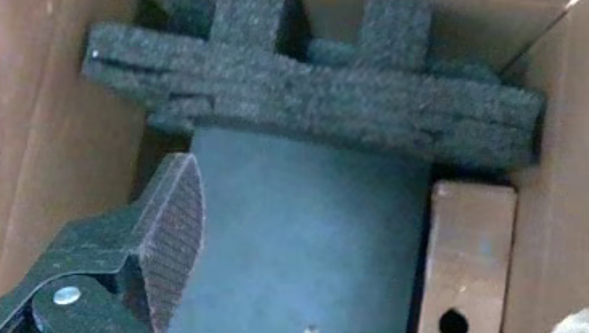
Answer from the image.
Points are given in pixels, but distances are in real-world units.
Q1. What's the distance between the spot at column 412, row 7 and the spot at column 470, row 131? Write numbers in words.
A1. seven centimetres

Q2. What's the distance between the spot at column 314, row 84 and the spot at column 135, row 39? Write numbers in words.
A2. nine centimetres

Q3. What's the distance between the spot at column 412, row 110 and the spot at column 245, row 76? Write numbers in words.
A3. eight centimetres

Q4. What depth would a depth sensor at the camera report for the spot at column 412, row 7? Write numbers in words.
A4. thirty-four centimetres

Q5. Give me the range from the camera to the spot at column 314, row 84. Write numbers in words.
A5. thirty-three centimetres

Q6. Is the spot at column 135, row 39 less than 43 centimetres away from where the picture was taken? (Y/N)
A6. Y

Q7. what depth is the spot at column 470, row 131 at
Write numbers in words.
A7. thirty-two centimetres

